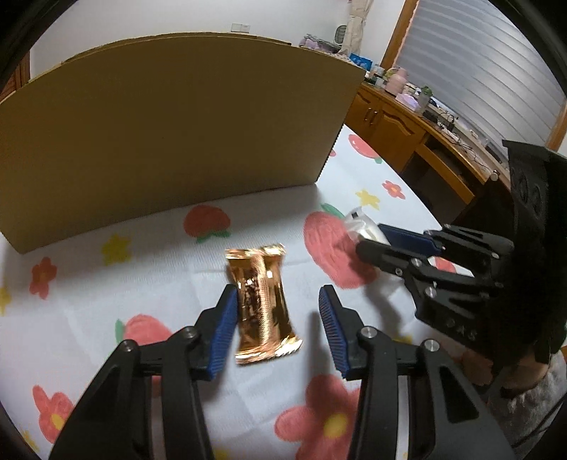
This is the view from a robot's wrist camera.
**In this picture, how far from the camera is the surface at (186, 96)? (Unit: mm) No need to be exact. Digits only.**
89

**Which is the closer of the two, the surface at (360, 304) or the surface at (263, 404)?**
surface at (263, 404)

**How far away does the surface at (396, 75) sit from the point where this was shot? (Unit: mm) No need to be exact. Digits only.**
1075

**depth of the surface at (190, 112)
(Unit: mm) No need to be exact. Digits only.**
99

